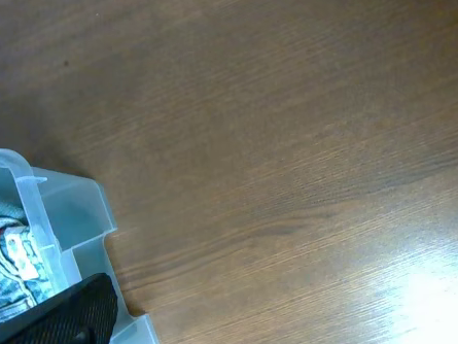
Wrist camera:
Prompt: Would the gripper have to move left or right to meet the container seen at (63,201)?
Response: Left.

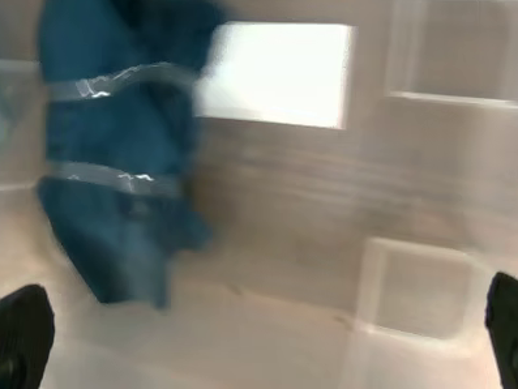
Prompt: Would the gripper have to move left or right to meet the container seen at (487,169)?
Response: Right.

